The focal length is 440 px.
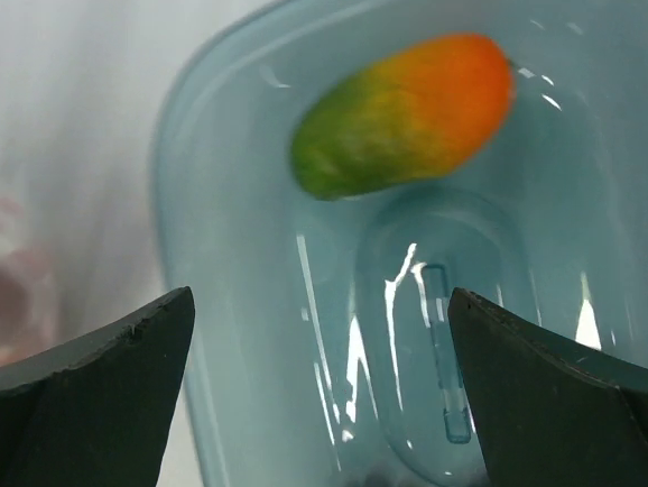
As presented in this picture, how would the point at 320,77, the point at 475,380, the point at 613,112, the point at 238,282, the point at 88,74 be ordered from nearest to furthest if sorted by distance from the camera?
the point at 475,380 → the point at 613,112 → the point at 320,77 → the point at 238,282 → the point at 88,74

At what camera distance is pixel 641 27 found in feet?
0.656

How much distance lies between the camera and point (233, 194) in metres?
0.303

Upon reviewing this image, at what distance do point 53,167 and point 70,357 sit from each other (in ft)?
1.101

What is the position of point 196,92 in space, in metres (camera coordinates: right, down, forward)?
(-0.089, -0.105, 0.307)

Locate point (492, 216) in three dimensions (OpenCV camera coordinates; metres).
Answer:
(0.093, -0.015, 0.242)

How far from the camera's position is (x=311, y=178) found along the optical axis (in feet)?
0.783

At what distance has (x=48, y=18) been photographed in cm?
34.8

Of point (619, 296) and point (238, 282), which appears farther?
point (238, 282)

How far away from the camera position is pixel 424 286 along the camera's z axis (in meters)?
0.257

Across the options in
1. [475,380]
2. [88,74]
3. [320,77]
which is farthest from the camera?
[88,74]

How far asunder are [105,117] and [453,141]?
0.891ft

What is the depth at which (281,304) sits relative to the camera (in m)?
0.296

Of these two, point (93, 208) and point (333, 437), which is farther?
point (93, 208)

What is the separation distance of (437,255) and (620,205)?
0.093 metres

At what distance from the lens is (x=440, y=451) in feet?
0.860

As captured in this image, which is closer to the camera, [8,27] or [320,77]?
[320,77]

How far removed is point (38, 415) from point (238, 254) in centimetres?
23.8

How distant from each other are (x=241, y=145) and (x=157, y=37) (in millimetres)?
105

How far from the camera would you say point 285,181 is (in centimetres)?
28.7

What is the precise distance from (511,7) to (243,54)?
0.539 ft

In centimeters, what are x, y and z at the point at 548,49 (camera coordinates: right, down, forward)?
(10.9, -9.4, 21.1)

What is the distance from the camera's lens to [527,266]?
0.237 metres
